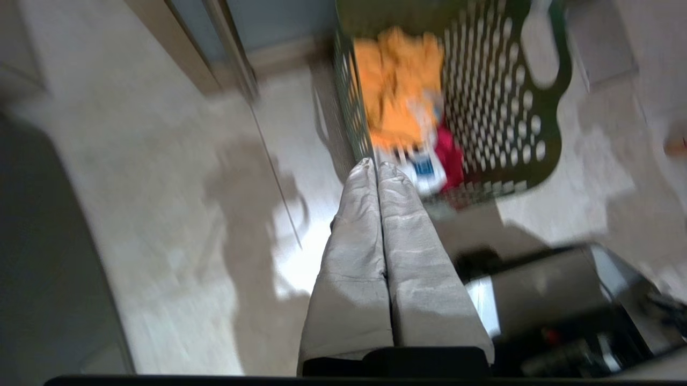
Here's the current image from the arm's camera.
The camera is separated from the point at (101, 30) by 79.7 centimetres.
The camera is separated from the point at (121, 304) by 73.5 centimetres.
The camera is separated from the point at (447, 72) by 71.7 centimetres.
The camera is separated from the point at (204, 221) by 76.1 centimetres.
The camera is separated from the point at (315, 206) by 77.0 centimetres.
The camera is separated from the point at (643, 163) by 85.7 centimetres.
